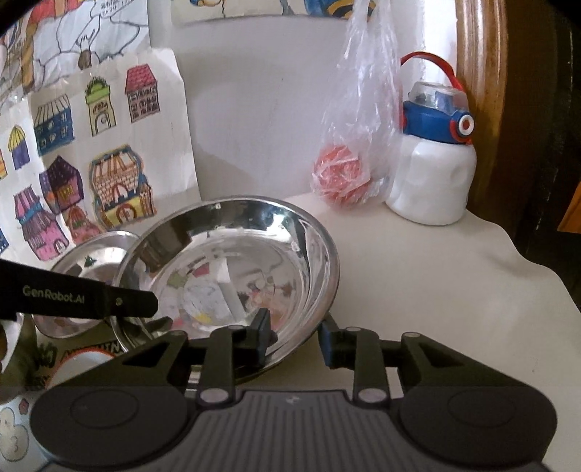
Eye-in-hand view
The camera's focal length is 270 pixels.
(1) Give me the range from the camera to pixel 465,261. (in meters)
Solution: 0.232 meters.
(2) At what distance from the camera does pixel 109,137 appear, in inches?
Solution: 9.1 inches.
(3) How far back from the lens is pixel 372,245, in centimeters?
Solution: 26.5 centimeters.
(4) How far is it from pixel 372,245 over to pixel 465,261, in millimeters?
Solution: 101 millimeters.
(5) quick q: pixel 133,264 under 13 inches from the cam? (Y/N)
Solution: Y.
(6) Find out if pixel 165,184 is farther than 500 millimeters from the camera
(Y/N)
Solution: N.
